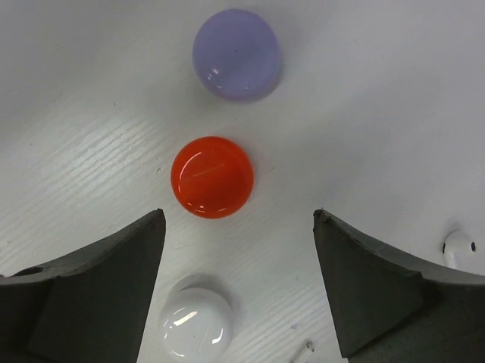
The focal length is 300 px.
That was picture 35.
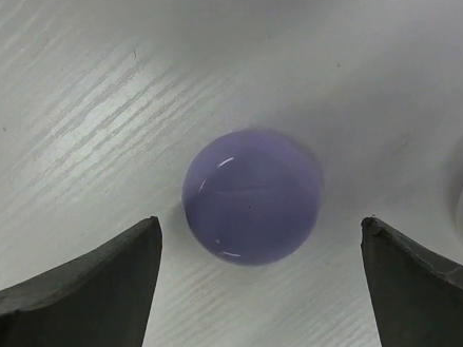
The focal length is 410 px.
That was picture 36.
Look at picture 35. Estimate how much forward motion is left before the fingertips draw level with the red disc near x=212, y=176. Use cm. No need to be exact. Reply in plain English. Something like 3 cm.
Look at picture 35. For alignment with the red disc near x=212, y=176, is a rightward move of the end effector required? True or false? False.
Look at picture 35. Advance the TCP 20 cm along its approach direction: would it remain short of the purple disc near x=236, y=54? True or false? False.
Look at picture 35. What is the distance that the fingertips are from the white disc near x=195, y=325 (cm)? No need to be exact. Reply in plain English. 9 cm.
